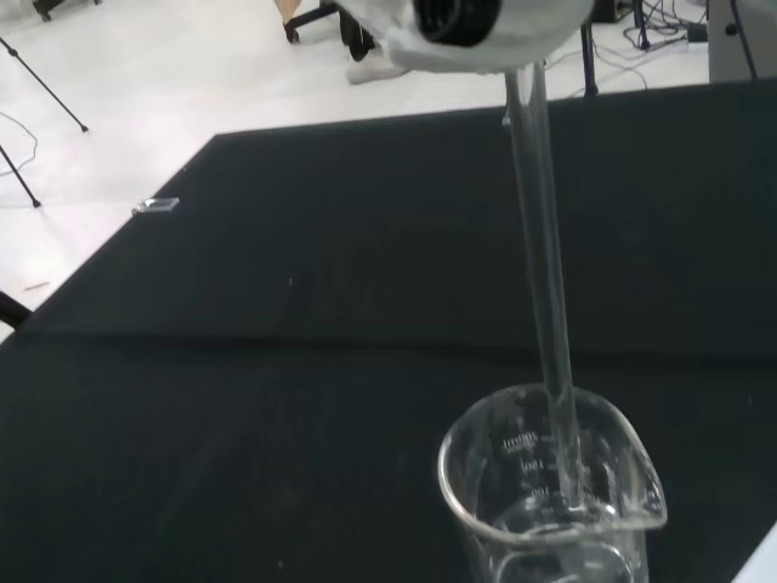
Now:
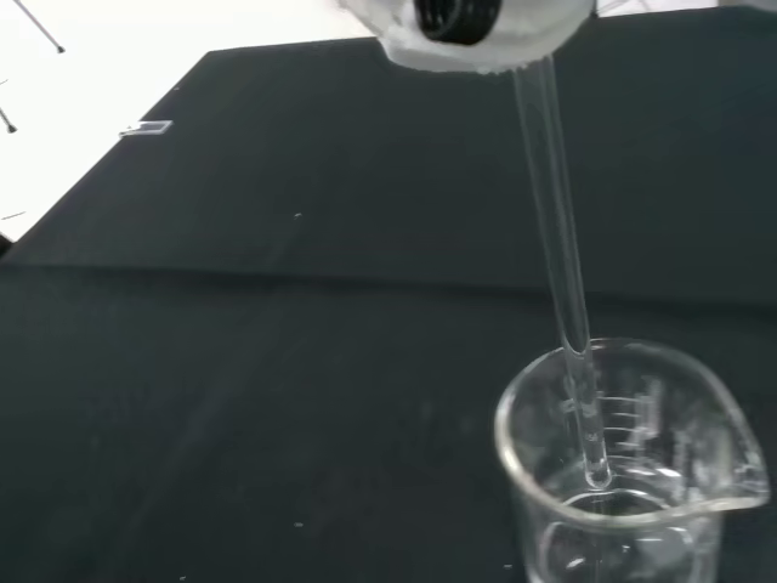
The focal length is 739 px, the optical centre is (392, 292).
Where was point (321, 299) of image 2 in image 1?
[309, 359]
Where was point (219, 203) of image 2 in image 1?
[220, 273]
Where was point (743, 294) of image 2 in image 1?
[692, 346]
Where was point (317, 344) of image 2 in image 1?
[304, 400]
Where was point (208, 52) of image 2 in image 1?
[215, 135]
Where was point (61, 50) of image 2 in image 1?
[85, 129]
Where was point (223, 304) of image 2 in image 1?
[220, 365]
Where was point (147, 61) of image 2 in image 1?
[167, 139]
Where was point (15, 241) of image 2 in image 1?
[33, 311]
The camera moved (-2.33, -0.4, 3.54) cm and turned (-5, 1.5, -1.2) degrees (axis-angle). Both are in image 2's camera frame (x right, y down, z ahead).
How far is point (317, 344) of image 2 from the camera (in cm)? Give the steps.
Same point in image 1: (304, 400)
Lens distortion: small
With the camera's turn undone = (304, 400) rotated by (5, -1.5, 1.2) degrees = (284, 333)
Disparity in x = 284 − 317 = -33 px
Pixels from centre = 284 − 392 = -108 px
Depth = (focal length × move right − pixels from centre × move ahead) / disparity = (739 × (-2.33) − (-108) × 3.54) / (-33) = (-1721.87 − (-382.32)) / (-33) = -1339.55 / (-33) = 40.6 cm
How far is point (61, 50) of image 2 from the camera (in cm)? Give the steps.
Same point in image 1: (85, 129)
Lens distortion: small
With the camera's turn undone = (85, 129) rotated by (5, -1.5, 1.2) degrees = (59, 51)
Disparity in x = 59 − 61 = -2 px, too small to triangulate
Depth ≈ 307.7 cm
